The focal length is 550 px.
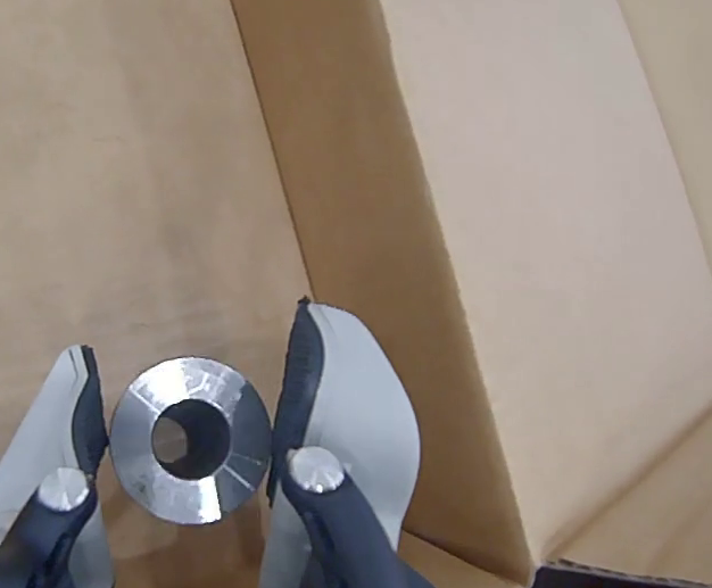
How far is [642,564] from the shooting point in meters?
0.130

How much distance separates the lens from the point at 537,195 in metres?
0.168

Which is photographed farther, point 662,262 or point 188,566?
point 662,262

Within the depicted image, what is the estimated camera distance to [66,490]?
0.076 metres

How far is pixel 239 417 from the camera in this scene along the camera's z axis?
11.7 cm

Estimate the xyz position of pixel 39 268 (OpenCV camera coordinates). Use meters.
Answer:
(-0.099, -0.009, 0.155)

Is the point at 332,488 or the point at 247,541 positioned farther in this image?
the point at 247,541

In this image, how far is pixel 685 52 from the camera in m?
0.301

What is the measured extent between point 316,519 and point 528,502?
0.230ft

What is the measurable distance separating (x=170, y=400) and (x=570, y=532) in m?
0.102

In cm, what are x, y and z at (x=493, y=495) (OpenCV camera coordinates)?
(3.2, 4.8, 13.6)

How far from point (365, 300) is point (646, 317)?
102mm

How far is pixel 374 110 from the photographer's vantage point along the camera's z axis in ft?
0.481

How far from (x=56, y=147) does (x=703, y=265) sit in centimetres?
27.8

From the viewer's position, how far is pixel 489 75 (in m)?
0.167

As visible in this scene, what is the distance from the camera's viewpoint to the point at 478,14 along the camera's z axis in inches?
6.79

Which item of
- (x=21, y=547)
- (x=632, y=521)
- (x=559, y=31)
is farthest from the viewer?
(x=559, y=31)
